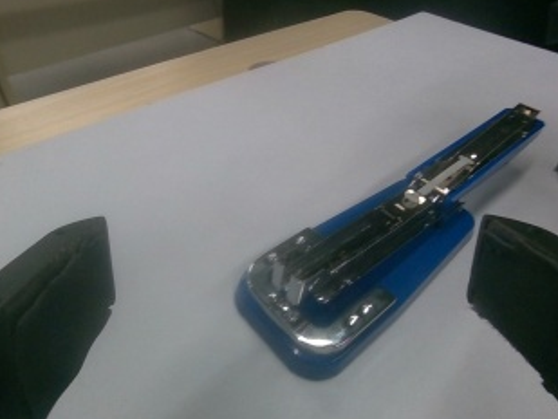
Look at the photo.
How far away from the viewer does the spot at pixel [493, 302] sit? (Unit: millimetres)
The spot at pixel [493, 302] has a depth from the camera of 89 millimetres.
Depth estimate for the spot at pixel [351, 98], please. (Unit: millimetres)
From where the picture was taken, the spot at pixel [351, 98] is about 327 millimetres away.
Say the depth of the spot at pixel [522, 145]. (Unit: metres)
The distance between the lens and the spot at pixel [522, 145] is 0.243 metres.
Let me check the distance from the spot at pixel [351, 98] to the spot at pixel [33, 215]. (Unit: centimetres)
The straight-line distance between the spot at pixel [351, 98] and the spot at pixel [33, 215] is 24.9 centimetres.
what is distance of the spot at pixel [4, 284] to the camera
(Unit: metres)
Seen from the camera, the spot at pixel [4, 284] lies at a depth of 0.060 metres.
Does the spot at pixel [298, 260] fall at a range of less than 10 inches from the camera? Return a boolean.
True
